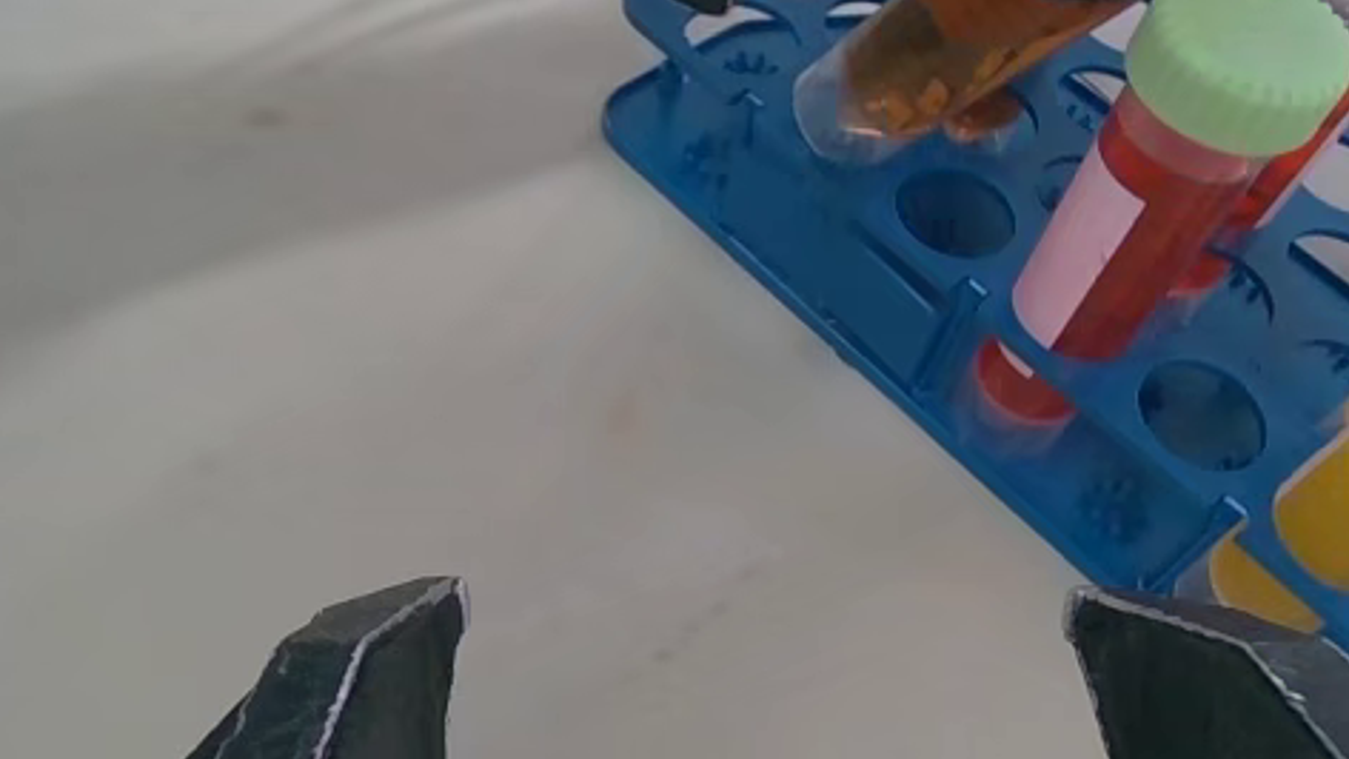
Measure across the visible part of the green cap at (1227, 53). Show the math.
Actual span ~ 3.2 cm
Opposite edges: (1147, 13), (1334, 106)
Span in the image = sqrt((1334 - 1147)**2 + (106 - 13)**2) = 209 px
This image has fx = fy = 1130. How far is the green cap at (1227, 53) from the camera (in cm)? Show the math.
Depth = focal length * actual span / span in the image = 1130 * 3.2 / 209 = 17.3 cm
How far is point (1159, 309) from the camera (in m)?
0.244
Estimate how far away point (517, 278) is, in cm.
28.5
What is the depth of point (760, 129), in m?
0.265
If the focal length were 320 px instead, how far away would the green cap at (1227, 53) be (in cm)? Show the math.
Depth = focal length * actual span / span in the image = 320 * 3.2 / 209 = 4.9 cm
